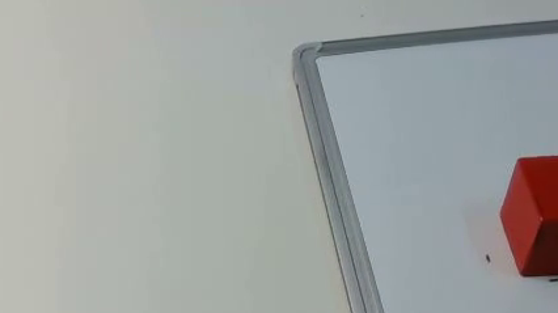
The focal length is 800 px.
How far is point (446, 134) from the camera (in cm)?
55.9
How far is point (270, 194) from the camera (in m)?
0.54
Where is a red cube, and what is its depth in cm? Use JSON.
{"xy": [554, 214], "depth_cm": 43.3}
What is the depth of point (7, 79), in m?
0.64
